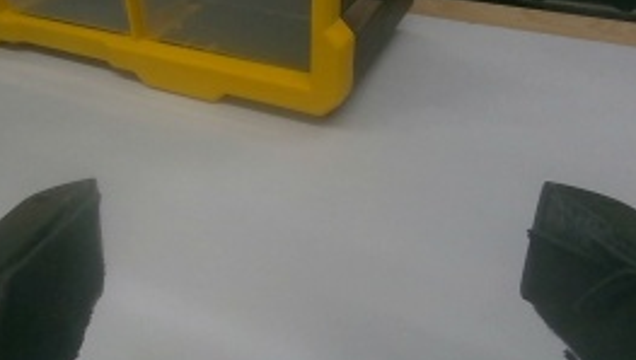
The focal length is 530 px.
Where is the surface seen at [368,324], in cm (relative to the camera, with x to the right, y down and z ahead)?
(1.8, 5.2, 19.3)

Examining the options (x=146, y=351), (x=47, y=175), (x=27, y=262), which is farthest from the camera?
(x=47, y=175)

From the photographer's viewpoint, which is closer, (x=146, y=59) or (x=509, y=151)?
(x=509, y=151)

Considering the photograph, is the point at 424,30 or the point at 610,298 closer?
the point at 610,298

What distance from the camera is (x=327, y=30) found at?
0.25 metres

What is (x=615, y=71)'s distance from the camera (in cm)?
33.2

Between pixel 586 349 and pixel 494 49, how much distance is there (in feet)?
1.01

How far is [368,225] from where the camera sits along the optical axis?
0.23 m

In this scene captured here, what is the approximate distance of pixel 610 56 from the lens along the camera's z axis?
0.35 m

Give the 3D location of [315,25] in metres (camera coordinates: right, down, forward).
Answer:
(-0.002, -0.074, 0.251)

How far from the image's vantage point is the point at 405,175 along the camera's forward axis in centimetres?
25.6

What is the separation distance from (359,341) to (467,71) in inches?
8.14

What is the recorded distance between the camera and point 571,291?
0.08 m

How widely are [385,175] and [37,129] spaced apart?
0.630 ft

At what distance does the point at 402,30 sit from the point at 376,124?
121 millimetres

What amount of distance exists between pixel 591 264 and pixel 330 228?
0.505ft

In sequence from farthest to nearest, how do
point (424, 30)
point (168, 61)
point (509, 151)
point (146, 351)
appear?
point (424, 30) → point (168, 61) → point (509, 151) → point (146, 351)

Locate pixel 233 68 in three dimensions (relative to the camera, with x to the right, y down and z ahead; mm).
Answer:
(-47, -61, 285)

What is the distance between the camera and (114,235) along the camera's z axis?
221mm

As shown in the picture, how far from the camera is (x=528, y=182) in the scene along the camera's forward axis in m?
0.25

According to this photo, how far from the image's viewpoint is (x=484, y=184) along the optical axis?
0.25 meters

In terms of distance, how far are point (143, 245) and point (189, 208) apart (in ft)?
0.09
